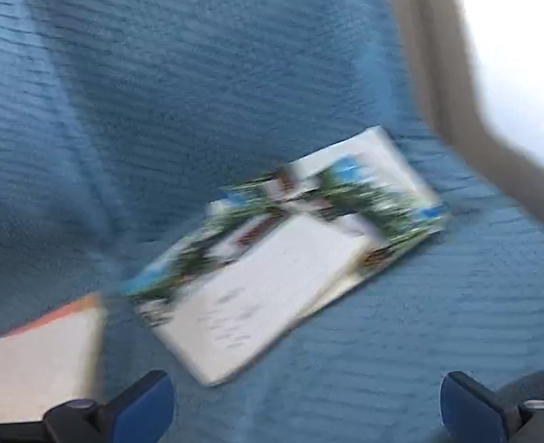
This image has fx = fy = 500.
Tell me the distance between the point at (53, 266) and the point at (286, 253). In m, please. Around 0.312m
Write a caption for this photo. Printed papers with colorful pictures lie on a ribbed blue cloth beneath a gripper.
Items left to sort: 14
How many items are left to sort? 14 items
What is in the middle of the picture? Colorful printed cards or papers
Estimate depth: the point at (97, 214). In m, please. Around 0.564m
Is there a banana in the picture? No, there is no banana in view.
Quick one: depth of the point at (286, 253)? In m, please. Around 0.446m
Camera distance of the point at (18, 49)? In m, please. Around 0.462m
